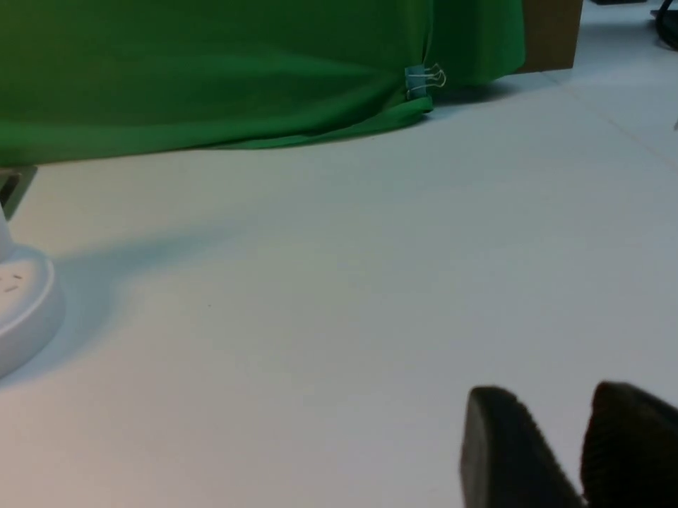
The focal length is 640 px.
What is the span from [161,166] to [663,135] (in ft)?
1.490

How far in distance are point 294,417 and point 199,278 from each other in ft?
0.488

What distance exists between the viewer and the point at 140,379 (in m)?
0.348

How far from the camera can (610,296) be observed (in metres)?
0.390

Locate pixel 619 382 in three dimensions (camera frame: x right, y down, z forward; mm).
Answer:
(141, 65, 329)

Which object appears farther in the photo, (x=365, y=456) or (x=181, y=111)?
(x=181, y=111)

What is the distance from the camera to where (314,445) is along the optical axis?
30.3 centimetres

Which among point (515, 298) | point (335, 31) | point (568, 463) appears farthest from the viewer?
point (335, 31)

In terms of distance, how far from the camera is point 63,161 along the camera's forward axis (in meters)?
0.612

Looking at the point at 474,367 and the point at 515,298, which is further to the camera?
the point at 515,298

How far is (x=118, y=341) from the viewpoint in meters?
0.378

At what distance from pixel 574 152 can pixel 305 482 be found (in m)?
0.404

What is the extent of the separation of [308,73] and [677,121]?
34.4 cm

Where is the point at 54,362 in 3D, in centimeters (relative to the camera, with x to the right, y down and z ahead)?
(-16.4, 6.3, 36.5)

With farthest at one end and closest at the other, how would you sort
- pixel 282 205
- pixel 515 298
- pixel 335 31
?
pixel 335 31
pixel 282 205
pixel 515 298

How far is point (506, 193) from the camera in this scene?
50.9cm

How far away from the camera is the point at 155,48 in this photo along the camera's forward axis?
0.579 metres

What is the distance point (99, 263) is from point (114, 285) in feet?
0.112

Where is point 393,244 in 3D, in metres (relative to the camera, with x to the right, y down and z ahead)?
(0.039, -0.007, 0.454)

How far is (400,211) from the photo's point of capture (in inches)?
19.44

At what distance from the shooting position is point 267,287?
417 millimetres

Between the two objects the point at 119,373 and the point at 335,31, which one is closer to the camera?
the point at 119,373

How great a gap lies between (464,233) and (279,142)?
232 millimetres
